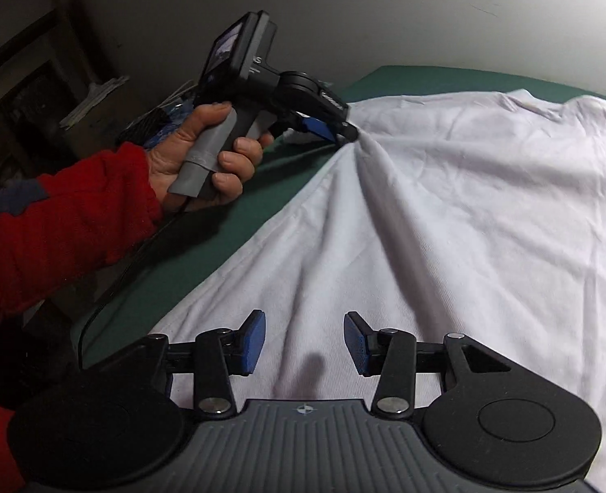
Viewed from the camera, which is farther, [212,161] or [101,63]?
[101,63]

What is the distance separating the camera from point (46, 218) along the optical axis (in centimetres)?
19.4

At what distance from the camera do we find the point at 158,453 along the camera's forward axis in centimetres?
4.1

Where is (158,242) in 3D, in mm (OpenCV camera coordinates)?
(-193, -6, 375)

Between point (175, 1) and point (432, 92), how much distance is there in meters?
1.02

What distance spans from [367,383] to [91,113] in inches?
52.51

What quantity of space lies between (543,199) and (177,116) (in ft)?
3.31

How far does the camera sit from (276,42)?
29.26 inches

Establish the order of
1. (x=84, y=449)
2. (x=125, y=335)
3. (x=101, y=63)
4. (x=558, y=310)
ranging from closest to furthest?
(x=84, y=449) → (x=558, y=310) → (x=125, y=335) → (x=101, y=63)

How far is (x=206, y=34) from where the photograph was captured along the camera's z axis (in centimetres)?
85.9

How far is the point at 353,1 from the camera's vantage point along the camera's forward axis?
20.49 inches

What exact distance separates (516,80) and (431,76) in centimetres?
17.3

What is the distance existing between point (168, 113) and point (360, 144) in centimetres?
88.1

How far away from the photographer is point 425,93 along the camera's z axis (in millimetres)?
438

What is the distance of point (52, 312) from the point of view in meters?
1.33

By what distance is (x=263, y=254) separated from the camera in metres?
0.28

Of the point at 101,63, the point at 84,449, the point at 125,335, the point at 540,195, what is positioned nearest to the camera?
the point at 84,449

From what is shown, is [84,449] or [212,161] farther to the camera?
[212,161]

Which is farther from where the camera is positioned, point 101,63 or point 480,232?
point 101,63

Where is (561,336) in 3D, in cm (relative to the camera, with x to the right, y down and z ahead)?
(16.8, 5.9, 13.8)

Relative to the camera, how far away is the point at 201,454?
0.142 ft

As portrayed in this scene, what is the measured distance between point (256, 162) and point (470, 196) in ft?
0.67

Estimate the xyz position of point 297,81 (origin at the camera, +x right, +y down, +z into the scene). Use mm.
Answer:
(-5, -151, 251)
